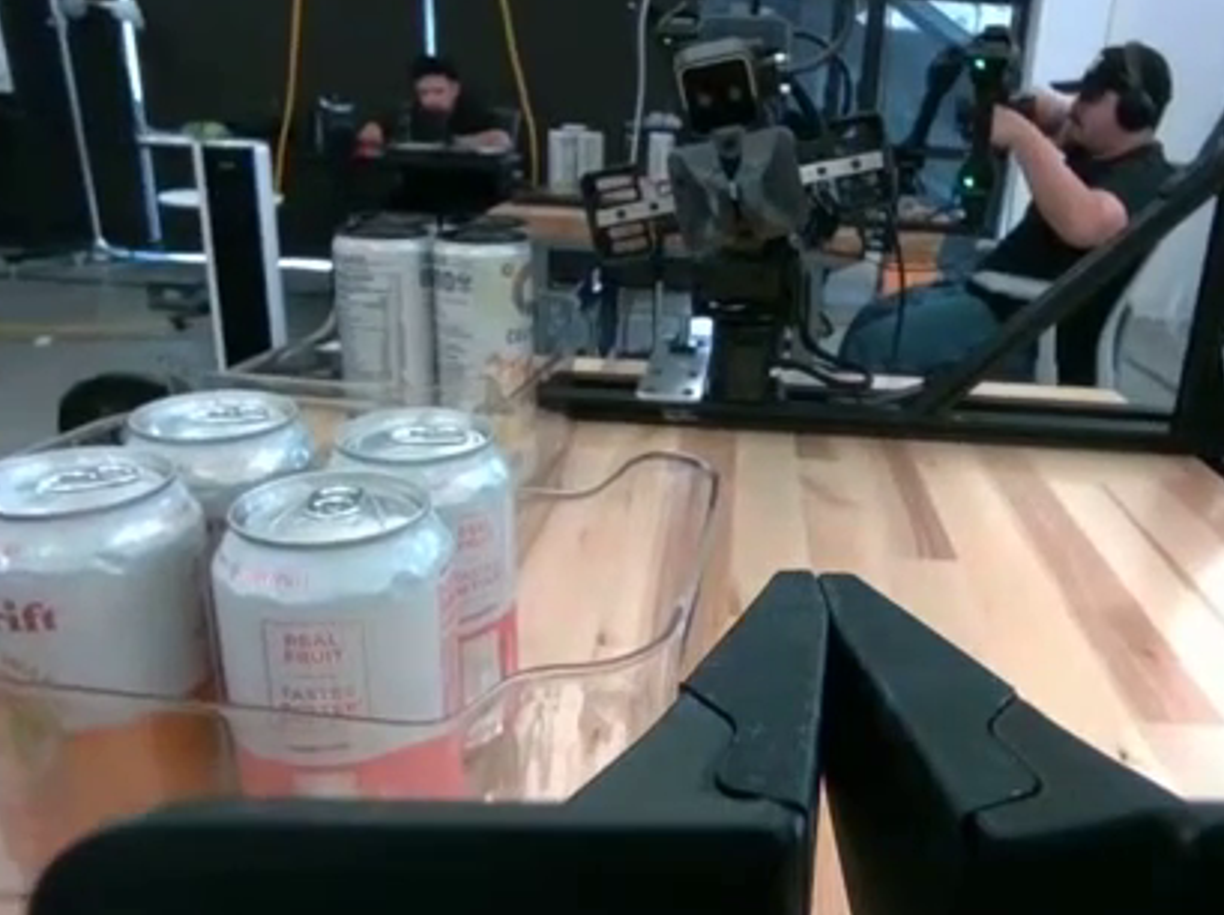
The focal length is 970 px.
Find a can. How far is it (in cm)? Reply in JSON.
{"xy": [339, 545], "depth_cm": 26.6}
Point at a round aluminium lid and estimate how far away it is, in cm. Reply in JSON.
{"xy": [73, 482], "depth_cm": 28.3}
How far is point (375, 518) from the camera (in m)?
0.278
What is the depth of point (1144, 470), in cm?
76.2
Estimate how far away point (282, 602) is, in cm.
26.1
